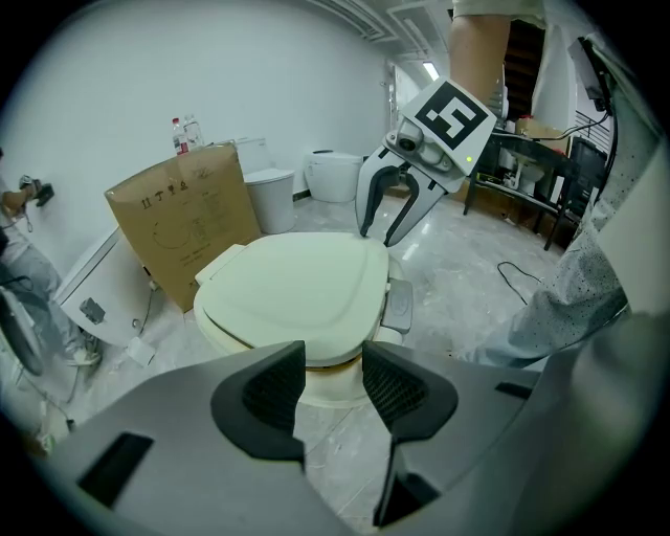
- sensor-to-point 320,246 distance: 192 mm
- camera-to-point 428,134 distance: 115 mm
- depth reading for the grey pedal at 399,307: 133 mm
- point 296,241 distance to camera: 209 mm
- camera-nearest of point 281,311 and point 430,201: Point 281,311
